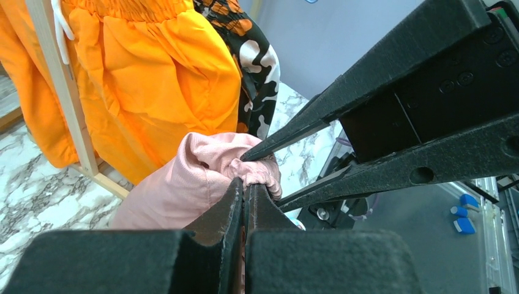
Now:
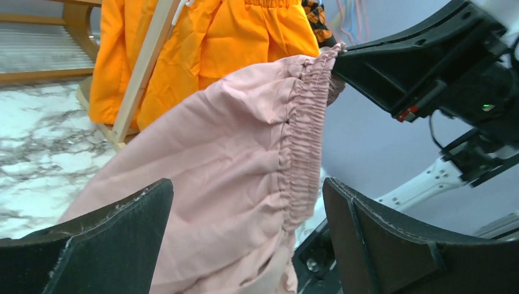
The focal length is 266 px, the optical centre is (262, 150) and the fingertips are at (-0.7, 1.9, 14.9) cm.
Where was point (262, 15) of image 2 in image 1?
[151, 33]
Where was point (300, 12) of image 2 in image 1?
[193, 21]
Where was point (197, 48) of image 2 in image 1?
[102, 87]
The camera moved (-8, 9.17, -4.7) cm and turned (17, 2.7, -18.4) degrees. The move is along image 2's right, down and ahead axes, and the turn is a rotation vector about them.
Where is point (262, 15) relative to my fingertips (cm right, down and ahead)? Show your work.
Match in image 1: (151, 33)
Lens distortion: small
Without the rotation = (151, 33) rotated by (-17, -2.7, 18.4) degrees = (175, 88)
Shift in x = 175 - 262 = -87 px
Pixels from centre = 175 - 262 = -87 px
Depth = (focal length * move right - pixels from centre * move ahead) / shift = (266 * (-8) - (-87) * (-4.7)) / (-87) = (-2128 - 408.9) / (-87) = -2536.9 / (-87) = 29.2 cm
Right of the camera ~ 0.0 cm
Down from the camera ~ -15.0 cm
Offset = (right, down, depth) - fingertips = (0.0, -15.0, 29.2) - (-0.7, 1.9, 14.9) = (0.7, -16.9, 14.3) cm
Between the fingers? no
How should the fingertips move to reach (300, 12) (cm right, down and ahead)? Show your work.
Match in image 1: (193, 21)
Lens distortion: small
Without the rotation = (193, 21) rotated by (-17, -2.7, 18.4) degrees = (216, 91)
Shift in x = 216 - 300 = -84 px
Pixels from centre = 216 - 262 = -46 px
Depth = (focal length * move right - pixels from centre * move ahead) / shift = (266 * (-8) - (-46) * (-4.7)) / (-84) = (-2128 - 216.2) / (-84) = -2344.2 / (-84) = 27.9 cm
Right of the camera = (x - centre x) * depth / focal length = (300 - 262) * 27.9 / 266 = 4.0 cm
Down from the camera = (y - centre y) * depth / focal length = (12 - 150) * 27.9 / 266 = -14.5 cm
Offset = (right, down, depth) - fingertips = (4.0, -14.5, 27.9) - (-0.7, 1.9, 14.9) = (4.7, -16.4, 13.0) cm
Between the fingers? no
